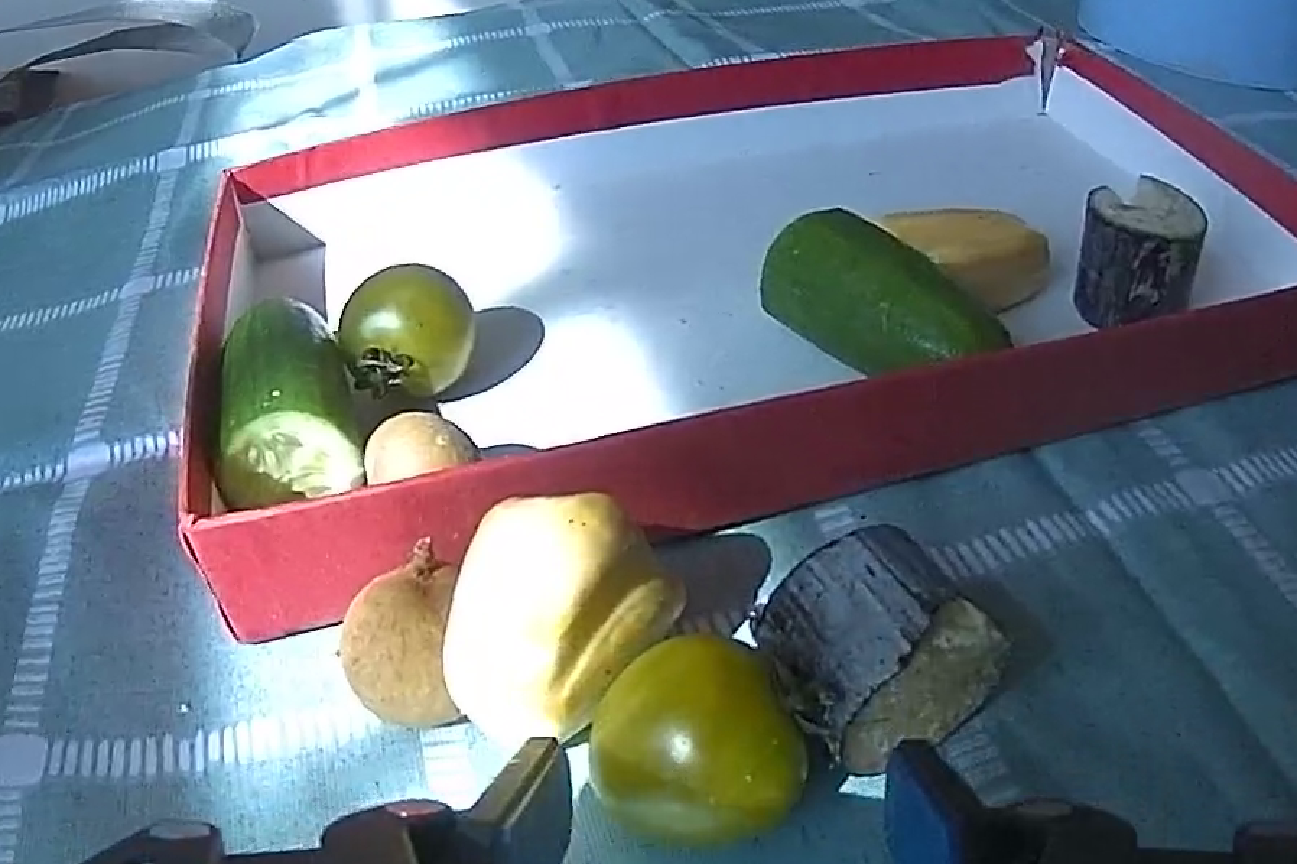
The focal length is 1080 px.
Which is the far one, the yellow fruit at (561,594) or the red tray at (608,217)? The red tray
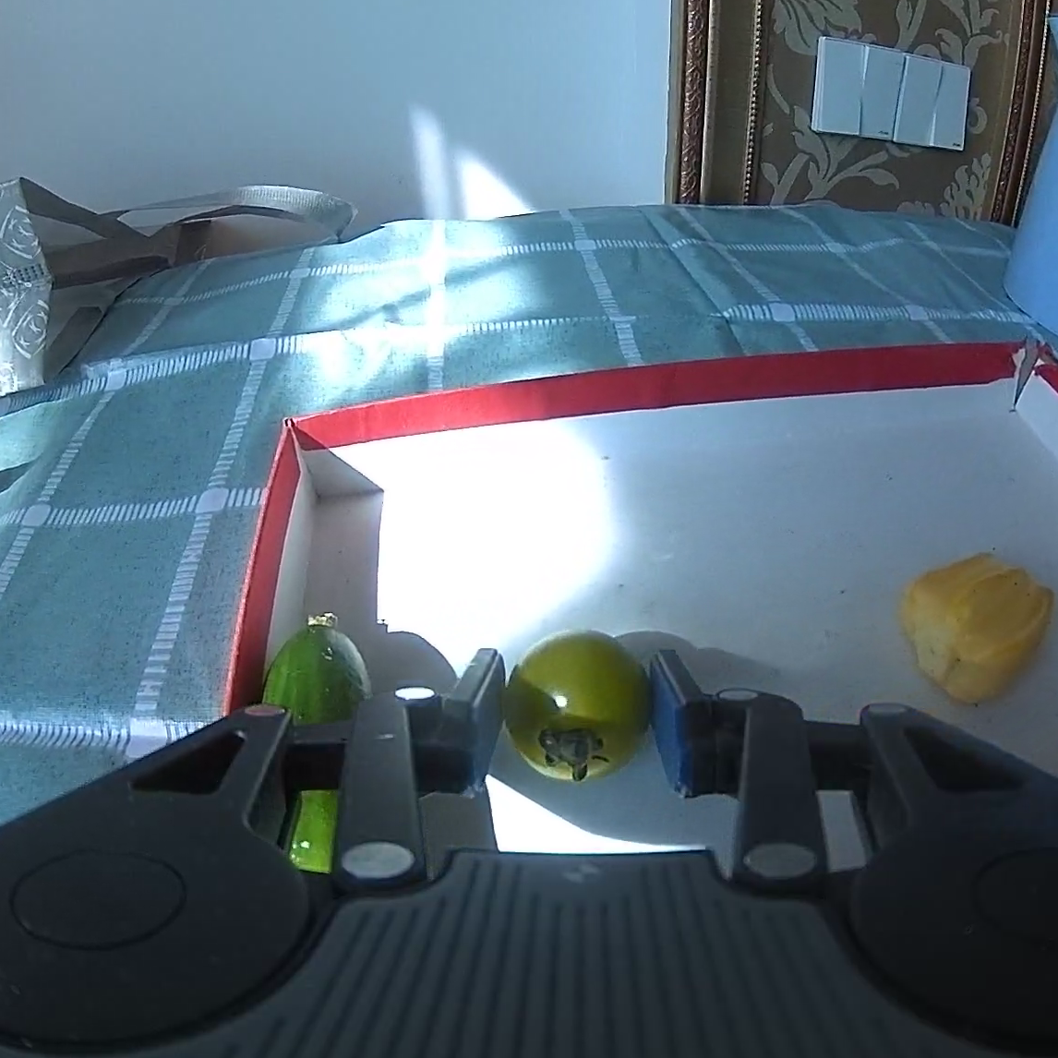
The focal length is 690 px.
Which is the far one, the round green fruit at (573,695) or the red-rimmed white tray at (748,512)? The red-rimmed white tray
